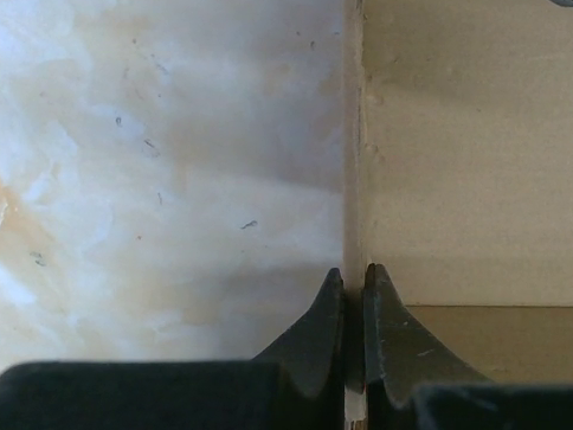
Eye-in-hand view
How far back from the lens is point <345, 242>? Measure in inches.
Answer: About 7.0 inches.
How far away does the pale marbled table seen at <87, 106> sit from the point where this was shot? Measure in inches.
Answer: 7.2 inches, roughly.
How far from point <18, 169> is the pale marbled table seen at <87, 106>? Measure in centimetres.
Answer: I'd say 3.7 centimetres.
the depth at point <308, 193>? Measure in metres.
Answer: Looks like 0.181 metres.
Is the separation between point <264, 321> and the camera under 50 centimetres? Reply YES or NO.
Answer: YES
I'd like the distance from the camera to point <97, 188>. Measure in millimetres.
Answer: Depth: 194 millimetres.
